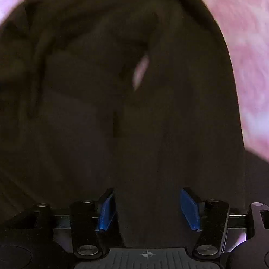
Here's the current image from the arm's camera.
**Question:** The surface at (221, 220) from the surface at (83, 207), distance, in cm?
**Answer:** Roughly 5.9 cm.

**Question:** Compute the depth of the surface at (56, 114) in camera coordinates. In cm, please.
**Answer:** Roughly 17.6 cm.

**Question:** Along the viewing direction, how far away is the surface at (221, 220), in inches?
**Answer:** Roughly 2.7 in.

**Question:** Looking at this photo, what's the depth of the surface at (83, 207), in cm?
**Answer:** Roughly 8.4 cm.

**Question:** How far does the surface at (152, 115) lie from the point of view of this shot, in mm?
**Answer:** Roughly 161 mm.

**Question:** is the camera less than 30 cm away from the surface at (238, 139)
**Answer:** Yes.

